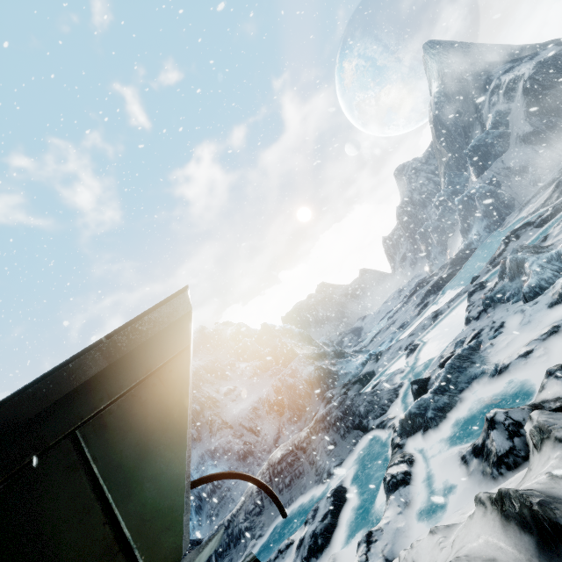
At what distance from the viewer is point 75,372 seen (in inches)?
35.2

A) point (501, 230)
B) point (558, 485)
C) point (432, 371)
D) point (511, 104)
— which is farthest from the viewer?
point (511, 104)

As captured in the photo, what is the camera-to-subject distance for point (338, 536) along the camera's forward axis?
7160mm

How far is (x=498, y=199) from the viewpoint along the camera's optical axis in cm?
3459

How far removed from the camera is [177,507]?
2.77 ft

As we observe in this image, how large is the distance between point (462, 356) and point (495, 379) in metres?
2.16

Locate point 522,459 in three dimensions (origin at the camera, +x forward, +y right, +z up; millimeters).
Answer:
(4520, 3877, -2874)

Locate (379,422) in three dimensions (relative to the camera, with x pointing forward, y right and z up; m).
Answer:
(10.90, 3.83, -5.50)

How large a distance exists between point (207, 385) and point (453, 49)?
76.1m

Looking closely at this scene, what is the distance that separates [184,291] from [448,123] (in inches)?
2763

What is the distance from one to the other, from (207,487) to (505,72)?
63286mm

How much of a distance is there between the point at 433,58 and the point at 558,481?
78.5m

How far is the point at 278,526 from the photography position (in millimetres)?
11219

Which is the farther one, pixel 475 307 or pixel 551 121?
pixel 551 121

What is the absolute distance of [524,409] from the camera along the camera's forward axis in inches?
191

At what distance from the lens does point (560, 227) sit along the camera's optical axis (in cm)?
1293

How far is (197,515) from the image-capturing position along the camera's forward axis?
69.0ft

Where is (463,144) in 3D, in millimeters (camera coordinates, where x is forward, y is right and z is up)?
(52125, 33800, 25329)

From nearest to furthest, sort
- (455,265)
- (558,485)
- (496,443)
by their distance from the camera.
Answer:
1. (558,485)
2. (496,443)
3. (455,265)

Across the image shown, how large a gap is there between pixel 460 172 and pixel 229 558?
6342 centimetres

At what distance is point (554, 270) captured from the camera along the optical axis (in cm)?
900

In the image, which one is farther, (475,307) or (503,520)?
(475,307)

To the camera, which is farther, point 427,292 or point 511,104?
point 511,104
